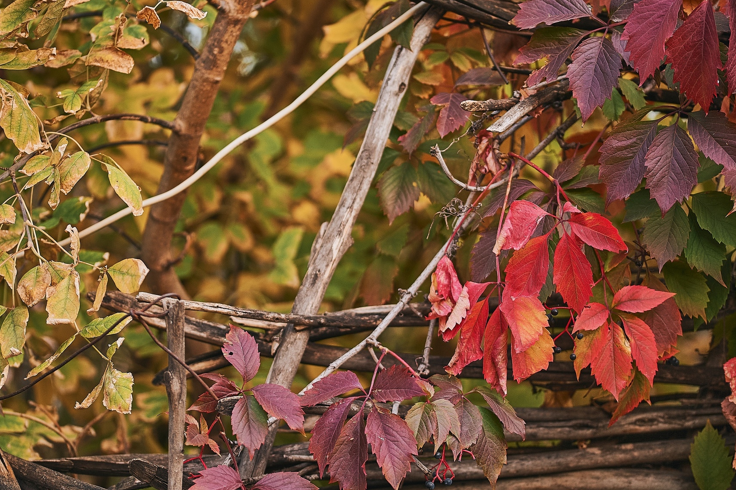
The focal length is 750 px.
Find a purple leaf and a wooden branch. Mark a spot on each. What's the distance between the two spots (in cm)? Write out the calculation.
Purple leaf: at (696, 55), depth ≈ 55.3 cm
Wooden branch: at (555, 485), depth ≈ 72.8 cm
Offset across the image ≈ 38.1 cm
Depth offset = 72.8 - 55.3 = 17.5 cm
Total distance = sqrt(offset across the image^2 + depth offset^2) = sqrt(38.1^2 + 17.5^2) = 41.9 cm
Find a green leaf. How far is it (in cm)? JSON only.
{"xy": [711, 462], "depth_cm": 70.8}
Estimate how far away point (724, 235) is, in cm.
61.8
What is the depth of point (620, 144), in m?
0.60
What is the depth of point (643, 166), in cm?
59.7
